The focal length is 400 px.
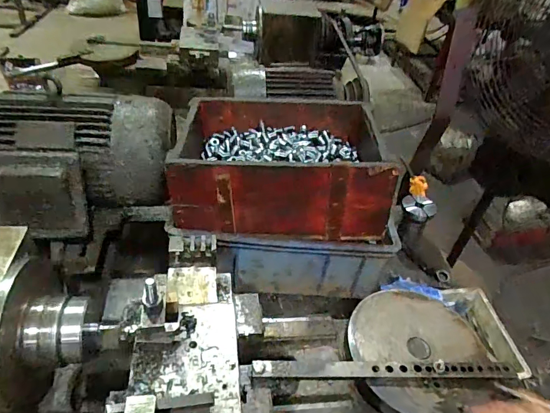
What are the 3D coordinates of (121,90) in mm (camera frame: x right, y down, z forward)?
(-492, -372, 1297)

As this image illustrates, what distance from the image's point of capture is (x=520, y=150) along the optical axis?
1.374 metres

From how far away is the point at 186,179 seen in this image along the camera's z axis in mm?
619

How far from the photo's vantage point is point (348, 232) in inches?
26.20

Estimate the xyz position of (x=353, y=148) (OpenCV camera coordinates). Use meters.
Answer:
(0.153, -0.113, 0.790)

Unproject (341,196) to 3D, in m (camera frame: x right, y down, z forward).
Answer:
(0.102, -0.015, 0.624)

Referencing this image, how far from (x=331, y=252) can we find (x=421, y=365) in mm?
235

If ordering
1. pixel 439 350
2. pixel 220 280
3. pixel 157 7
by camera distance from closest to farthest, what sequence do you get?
pixel 439 350, pixel 220 280, pixel 157 7

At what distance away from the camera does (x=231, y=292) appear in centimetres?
57.2

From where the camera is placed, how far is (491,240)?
6.451ft

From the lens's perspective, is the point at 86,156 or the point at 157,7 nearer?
the point at 86,156

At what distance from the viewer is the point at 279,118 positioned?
2.621ft

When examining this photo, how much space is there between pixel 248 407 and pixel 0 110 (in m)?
0.577

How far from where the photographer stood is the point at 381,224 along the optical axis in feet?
2.198

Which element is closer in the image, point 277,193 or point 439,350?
point 439,350

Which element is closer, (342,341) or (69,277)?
(342,341)

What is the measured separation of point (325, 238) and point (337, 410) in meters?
0.267

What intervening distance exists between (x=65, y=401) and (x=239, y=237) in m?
0.320

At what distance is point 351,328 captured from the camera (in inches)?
21.76

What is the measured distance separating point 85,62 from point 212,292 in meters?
0.975

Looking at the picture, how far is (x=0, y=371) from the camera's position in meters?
0.354

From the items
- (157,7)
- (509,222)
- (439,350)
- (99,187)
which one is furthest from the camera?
(157,7)

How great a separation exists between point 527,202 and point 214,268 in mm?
1896
